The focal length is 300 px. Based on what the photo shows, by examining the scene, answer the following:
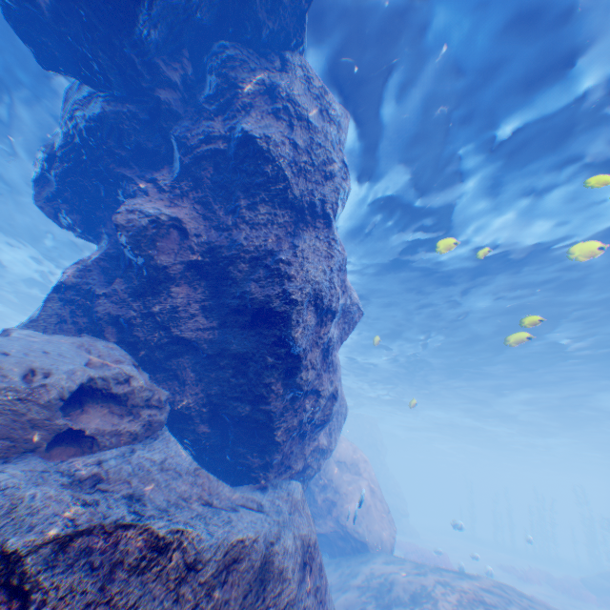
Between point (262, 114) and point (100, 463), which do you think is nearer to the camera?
point (100, 463)

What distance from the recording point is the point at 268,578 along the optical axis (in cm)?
419

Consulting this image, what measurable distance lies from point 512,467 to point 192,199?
83.0m

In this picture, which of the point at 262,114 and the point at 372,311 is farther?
the point at 372,311

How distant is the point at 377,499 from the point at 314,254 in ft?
46.6

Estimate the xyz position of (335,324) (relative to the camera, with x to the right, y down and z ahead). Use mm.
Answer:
(790, 498, 7777)

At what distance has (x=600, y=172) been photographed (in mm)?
8531

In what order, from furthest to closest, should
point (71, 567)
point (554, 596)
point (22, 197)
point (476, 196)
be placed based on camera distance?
point (554, 596) → point (22, 197) → point (476, 196) → point (71, 567)

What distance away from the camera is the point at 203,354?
666 cm

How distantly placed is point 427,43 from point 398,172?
131 inches

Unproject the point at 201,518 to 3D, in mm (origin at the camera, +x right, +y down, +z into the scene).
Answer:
(-1315, 2709, 3879)

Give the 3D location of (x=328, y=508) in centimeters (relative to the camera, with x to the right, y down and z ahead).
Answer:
(101, 876, 1313)

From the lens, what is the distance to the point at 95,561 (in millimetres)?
2682

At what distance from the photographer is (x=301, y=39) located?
6492 mm

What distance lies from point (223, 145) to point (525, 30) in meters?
6.71

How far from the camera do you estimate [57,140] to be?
257 inches

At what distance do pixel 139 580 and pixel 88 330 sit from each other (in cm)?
505

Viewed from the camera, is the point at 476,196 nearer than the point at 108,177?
No

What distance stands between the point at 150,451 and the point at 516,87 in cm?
1092

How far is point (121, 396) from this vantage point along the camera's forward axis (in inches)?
209

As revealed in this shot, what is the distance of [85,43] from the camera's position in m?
5.41

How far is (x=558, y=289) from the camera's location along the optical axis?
13102 millimetres

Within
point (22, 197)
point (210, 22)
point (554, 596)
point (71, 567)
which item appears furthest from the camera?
point (554, 596)
